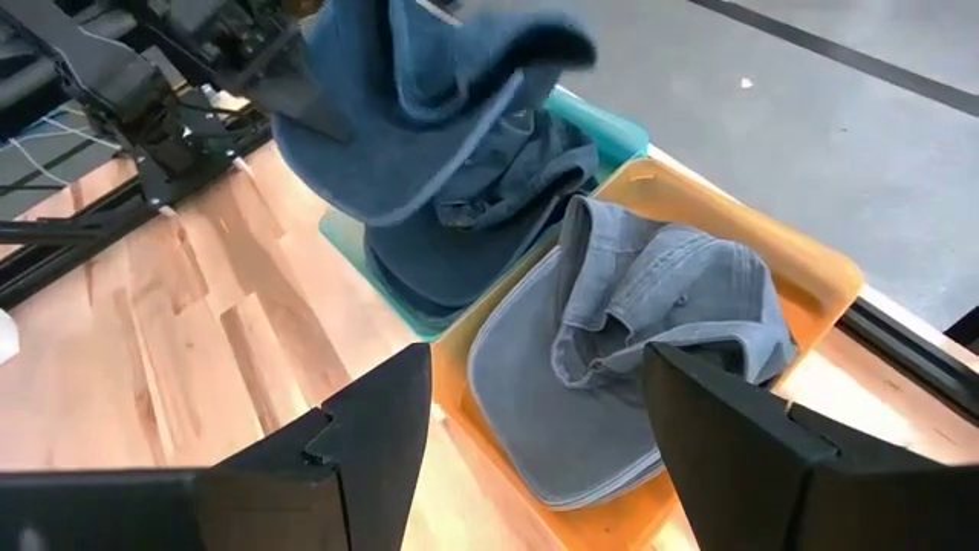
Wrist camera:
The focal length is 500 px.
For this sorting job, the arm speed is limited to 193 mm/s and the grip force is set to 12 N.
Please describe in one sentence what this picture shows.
The picture shows an open black gripper above a grey cap in an orange bin, beside a teal bin containing dark blue caps, while another robotic arm is near a raised blue cap over a wooden surface.

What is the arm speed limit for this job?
The arm speed limit is 193 mm/s.

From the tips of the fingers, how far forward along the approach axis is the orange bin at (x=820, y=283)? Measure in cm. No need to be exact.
21 cm from the fingertips.

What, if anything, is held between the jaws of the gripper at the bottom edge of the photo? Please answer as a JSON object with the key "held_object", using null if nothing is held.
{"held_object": null}

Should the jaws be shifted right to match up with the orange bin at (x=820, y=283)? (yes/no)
yes

